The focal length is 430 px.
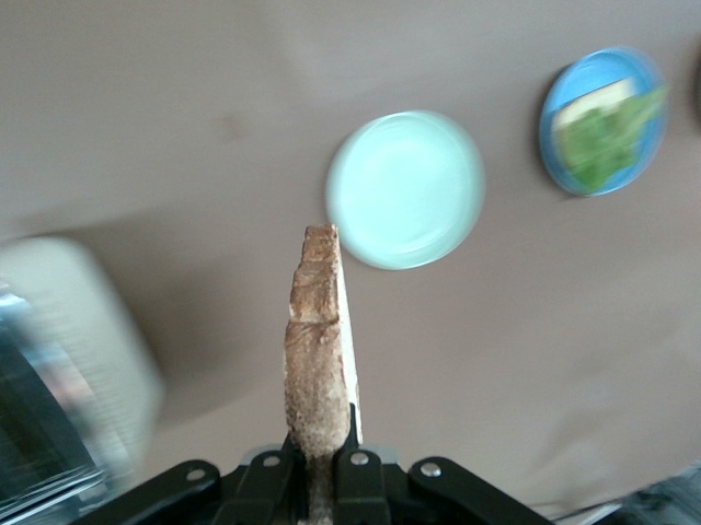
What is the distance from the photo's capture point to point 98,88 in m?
0.45

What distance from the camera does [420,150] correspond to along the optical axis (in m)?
0.55

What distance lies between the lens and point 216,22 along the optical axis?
0.47 metres

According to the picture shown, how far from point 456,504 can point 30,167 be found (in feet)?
1.76

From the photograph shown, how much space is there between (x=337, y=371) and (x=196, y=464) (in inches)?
1.76

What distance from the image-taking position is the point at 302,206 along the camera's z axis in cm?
53.8

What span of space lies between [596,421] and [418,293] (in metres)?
0.46

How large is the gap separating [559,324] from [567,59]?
40.1 centimetres

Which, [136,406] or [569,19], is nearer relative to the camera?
[136,406]

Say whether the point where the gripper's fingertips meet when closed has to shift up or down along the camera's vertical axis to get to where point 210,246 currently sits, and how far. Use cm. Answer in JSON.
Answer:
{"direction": "up", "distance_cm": 8.8}

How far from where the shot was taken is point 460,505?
95 mm

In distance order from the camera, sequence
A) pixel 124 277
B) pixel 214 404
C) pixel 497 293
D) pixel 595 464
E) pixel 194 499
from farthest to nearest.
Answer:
pixel 595 464, pixel 497 293, pixel 214 404, pixel 124 277, pixel 194 499

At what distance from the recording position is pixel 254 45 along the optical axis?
0.48 m

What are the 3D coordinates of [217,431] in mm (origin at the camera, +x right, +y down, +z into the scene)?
(-187, 226, 579)

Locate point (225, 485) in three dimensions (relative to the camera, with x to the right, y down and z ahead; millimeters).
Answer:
(-35, 59, 113)

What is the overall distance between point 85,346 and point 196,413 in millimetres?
220

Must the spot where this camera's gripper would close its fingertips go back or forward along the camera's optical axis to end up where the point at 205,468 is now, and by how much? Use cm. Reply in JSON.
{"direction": "back", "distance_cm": 5.3}

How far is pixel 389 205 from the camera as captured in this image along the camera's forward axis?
561 mm

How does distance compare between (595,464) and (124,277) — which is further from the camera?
(595,464)

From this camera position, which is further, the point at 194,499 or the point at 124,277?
the point at 124,277

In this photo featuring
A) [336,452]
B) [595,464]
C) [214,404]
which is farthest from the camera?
[595,464]

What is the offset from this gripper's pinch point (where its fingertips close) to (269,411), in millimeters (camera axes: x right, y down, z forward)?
(-107, 141, 429)

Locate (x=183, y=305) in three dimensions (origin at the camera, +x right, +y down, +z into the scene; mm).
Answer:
(-212, 48, 527)

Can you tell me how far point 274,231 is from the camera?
1.759ft

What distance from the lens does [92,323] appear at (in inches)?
16.44

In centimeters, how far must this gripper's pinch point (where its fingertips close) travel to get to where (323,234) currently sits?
7.5
